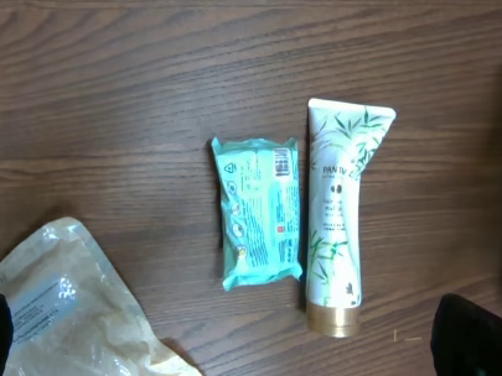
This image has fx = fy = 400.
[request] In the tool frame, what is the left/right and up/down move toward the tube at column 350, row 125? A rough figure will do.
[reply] right 12cm, then down 5cm
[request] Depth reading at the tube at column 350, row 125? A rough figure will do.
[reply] 36cm
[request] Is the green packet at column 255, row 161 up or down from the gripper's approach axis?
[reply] down
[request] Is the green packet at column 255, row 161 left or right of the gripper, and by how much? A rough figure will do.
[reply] right 3cm
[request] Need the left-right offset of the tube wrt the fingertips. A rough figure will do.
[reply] right 12cm
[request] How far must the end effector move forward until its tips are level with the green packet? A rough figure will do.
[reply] 25cm
